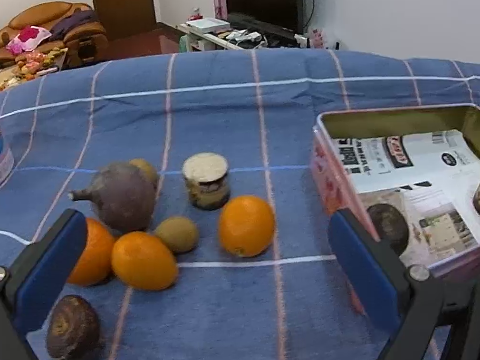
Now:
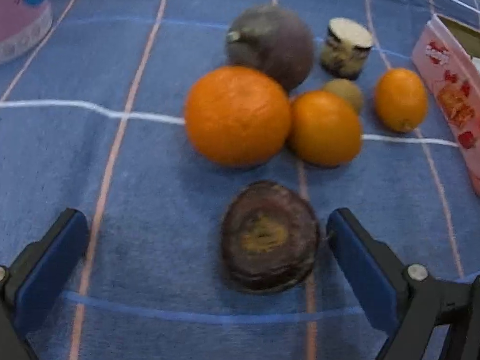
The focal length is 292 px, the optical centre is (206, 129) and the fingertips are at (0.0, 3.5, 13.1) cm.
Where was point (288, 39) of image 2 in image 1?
[115, 193]
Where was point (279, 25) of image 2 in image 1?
[110, 182]
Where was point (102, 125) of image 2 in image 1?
[16, 249]
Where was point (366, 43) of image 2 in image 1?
[216, 175]
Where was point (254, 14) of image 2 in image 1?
[98, 174]
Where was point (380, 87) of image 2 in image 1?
[222, 218]
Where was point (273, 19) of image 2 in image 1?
[108, 177]
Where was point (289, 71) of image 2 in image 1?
[119, 217]
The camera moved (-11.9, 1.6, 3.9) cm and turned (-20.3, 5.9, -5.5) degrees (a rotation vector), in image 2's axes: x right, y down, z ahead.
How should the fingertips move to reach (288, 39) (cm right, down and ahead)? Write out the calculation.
In image 1: (115, 193)
Lens distortion: small
Without the rotation = (115, 193) rotated by (20.3, -5.9, 5.5) degrees = (81, 78)
Parallax in x = 81 - 288 = -207 px
Pixels from centre = 81 - 206 = -125 px
Depth = (focal length * move right - pixels from centre * move ahead) / parallax = (292 * (-11.9) - (-125) * 3.9) / (-207) = (-3474.8 - (-487.5)) / (-207) = -2987.3 / (-207) = 14.4 cm
Right of the camera ≈ 4.3 cm
Down from the camera ≈ -4.7 cm
Offset = (right, down, depth) - fingertips = (4.3, -4.7, 14.4) - (0.0, 3.5, 13.1) = (4.3, -8.2, 1.3) cm
Is that point where the fingertips would close? no
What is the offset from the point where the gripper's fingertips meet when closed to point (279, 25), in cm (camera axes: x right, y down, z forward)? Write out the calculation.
In image 1: (110, 182)
Lens distortion: small
Without the rotation = (110, 182) rotated by (20.3, -5.9, 5.5) degrees = (75, 66)
Parallax in x = 75 - 279 = -204 px
Pixels from centre = 75 - 206 = -131 px
Depth = (focal length * move right - pixels from centre * move ahead) / parallax = (292 * (-11.9) - (-131) * 3.9) / (-204) = (-3474.8 - (-510.9)) / (-204) = -2963.9 / (-204) = 14.5 cm
Right of the camera ≈ 3.9 cm
Down from the camera ≈ -5.5 cm
Offset = (right, down, depth) - fingertips = (3.9, -5.5, 14.5) - (0.0, 3.5, 13.1) = (3.9, -9.0, 1.4) cm
Is that point where the fingertips would close? no
